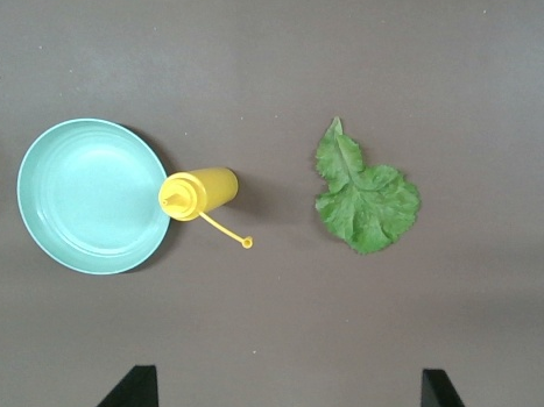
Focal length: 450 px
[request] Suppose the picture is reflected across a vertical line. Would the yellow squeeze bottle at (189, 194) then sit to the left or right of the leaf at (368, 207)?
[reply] right
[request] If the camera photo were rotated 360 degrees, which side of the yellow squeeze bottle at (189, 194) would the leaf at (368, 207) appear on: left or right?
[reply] right
